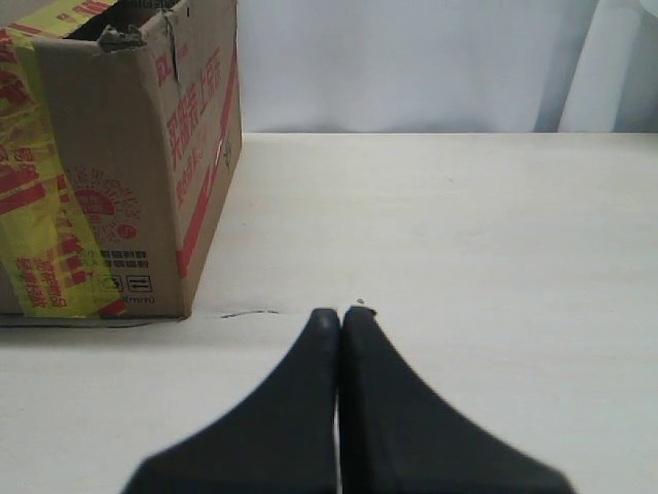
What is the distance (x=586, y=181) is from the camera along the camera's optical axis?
57.0cm

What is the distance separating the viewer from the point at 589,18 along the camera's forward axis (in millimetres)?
626

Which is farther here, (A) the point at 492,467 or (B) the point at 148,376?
(B) the point at 148,376

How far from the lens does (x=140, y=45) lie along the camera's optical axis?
27.1 centimetres

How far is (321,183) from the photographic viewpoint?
1.829ft

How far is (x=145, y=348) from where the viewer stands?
0.355 meters

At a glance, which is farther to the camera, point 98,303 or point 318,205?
point 318,205

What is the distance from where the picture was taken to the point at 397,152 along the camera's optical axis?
2.048 ft

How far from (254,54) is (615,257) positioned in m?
0.455

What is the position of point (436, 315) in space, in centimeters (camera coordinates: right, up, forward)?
(8.3, -6.8, 38.9)

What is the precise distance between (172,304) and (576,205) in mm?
409

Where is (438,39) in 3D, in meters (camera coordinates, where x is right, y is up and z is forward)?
(0.136, 0.232, 0.629)

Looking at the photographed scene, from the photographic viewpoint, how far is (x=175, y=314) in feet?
1.243

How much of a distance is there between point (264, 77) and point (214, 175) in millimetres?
233

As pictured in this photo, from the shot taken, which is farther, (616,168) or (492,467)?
(616,168)

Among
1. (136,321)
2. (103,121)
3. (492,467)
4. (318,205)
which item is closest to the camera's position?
(492,467)

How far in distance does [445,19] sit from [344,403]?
0.605 meters

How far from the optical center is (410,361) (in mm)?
351

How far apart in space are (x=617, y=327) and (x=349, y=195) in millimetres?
271

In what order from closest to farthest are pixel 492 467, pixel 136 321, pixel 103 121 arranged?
pixel 492 467 → pixel 103 121 → pixel 136 321

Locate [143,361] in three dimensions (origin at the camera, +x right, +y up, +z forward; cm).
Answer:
(-12.5, -9.1, 34.6)

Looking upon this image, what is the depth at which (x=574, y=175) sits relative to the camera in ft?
1.914

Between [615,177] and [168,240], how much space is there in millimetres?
499
